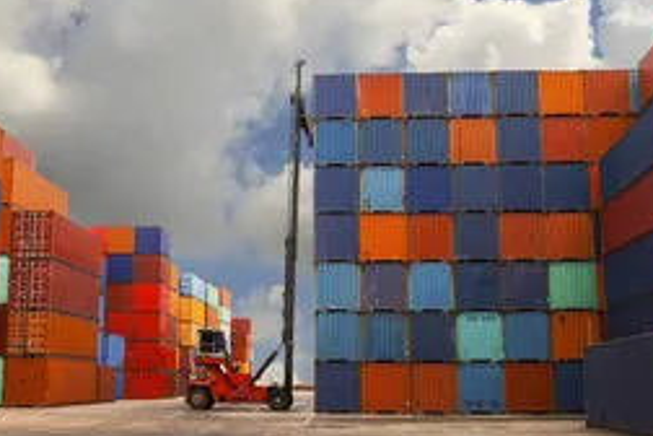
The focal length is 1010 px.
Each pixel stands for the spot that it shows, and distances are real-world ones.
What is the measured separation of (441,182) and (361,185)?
11.7 ft

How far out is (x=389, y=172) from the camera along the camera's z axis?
1786 inches

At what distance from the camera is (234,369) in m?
46.0

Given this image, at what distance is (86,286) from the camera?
58129mm

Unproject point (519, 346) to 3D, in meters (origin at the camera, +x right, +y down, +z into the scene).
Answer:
(8.15, 5.37, 44.05)

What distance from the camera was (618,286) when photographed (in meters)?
42.4

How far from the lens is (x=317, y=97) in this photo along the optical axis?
151 feet

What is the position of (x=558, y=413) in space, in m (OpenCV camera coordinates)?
(9.63, 8.08, 43.62)

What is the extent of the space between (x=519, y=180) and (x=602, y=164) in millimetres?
3573

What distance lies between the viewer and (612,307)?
43112 millimetres

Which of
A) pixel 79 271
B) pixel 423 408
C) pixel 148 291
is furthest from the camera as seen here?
pixel 148 291

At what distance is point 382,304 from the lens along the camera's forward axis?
44.5m

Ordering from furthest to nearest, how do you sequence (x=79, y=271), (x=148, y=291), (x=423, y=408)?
(x=148, y=291), (x=79, y=271), (x=423, y=408)

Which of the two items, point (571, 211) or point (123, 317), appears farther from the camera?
point (123, 317)

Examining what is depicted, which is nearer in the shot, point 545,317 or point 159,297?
point 545,317

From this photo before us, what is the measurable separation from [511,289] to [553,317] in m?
2.08

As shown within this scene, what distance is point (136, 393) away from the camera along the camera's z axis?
78242mm

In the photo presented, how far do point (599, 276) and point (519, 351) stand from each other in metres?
4.88

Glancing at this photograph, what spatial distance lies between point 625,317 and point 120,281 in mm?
44709

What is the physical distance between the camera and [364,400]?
44116 millimetres

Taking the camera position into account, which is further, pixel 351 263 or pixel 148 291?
pixel 148 291

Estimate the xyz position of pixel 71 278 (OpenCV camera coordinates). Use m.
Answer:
(-14.00, 3.31, 54.92)

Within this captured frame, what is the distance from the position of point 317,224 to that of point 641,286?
45.6 feet
